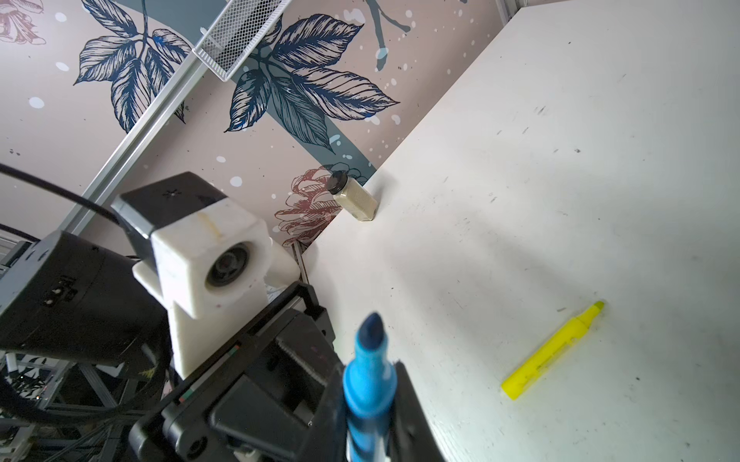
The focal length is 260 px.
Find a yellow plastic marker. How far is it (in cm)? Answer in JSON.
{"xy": [554, 351], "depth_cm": 23.9}
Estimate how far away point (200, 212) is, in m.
0.094
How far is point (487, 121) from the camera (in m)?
0.450
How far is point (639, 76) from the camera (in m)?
0.321
